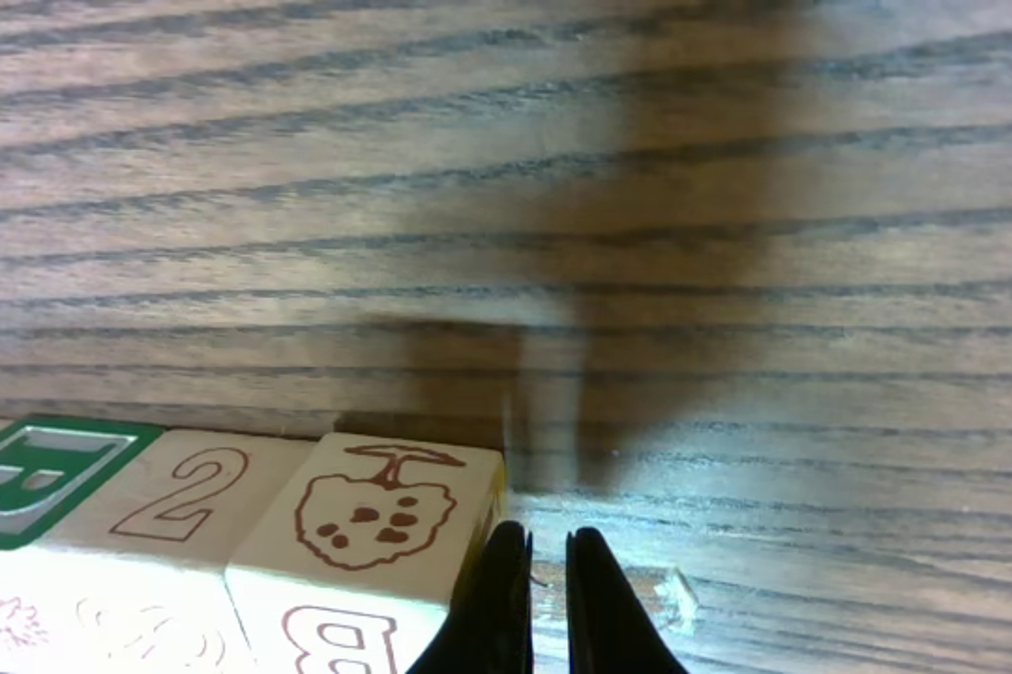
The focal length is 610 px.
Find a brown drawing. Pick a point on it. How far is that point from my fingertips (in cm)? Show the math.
Where the fingertips would meet: pixel (566, 557), depth ≈ 9.5 cm
Brown drawing: pixel (372, 521), depth ≈ 8.7 cm
Ahead = object depth − fingertip depth = 8.7 − 9.5 = -0.8 cm
Right of the fingertips ≈ -2.8 cm
Down from the fingertips ≈ -0.8 cm
Total distance = √(ahead² + right² + down²) = √((-0.8)² + (-2.8)² + (-0.8)²) = 3.0 cm
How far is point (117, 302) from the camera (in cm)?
9.7
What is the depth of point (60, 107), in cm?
8.3
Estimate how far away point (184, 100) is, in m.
0.080
